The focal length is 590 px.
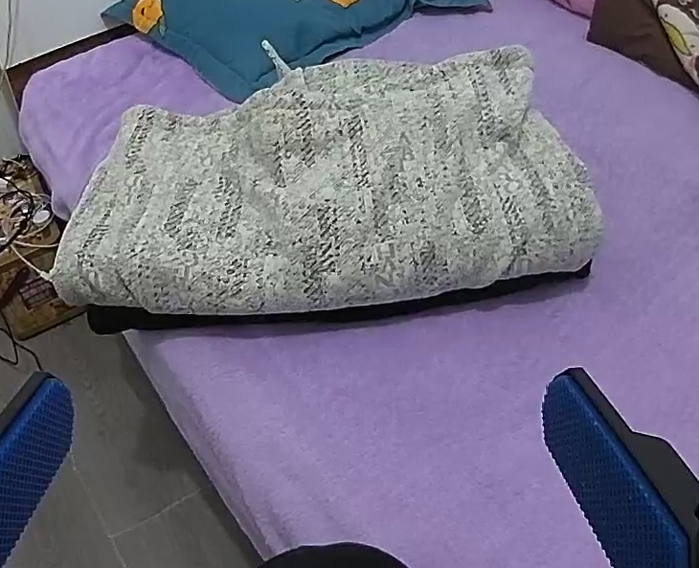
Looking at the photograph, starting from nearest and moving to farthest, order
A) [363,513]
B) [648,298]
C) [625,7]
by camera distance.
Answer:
[363,513] < [648,298] < [625,7]

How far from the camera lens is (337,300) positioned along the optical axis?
0.52m

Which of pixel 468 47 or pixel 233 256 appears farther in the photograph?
pixel 468 47

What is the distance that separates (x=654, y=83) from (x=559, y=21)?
296mm

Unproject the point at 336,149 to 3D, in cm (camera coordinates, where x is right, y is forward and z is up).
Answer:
(-1.2, 56.3, 12.9)

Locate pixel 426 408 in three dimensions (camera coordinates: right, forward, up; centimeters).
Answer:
(5.9, 44.6, -9.6)

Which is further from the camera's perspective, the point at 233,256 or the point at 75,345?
the point at 75,345

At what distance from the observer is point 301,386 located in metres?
0.48

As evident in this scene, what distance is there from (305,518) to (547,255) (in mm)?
306

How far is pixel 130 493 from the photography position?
1.03 m

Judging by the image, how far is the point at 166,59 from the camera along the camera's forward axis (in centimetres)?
98.6

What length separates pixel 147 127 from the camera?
1.988 feet

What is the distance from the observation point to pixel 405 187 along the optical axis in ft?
1.75

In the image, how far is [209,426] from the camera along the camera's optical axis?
469 mm

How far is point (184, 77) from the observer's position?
0.93m

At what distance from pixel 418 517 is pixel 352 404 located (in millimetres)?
110

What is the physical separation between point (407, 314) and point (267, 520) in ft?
0.71

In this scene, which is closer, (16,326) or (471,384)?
(471,384)

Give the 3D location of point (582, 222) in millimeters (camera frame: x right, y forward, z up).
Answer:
(215, 513, 52)

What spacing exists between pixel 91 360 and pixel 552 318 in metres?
1.08

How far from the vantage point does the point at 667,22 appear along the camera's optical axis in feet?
2.85

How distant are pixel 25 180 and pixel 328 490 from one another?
1.27 m

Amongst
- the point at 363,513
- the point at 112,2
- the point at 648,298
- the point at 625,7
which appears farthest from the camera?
the point at 112,2
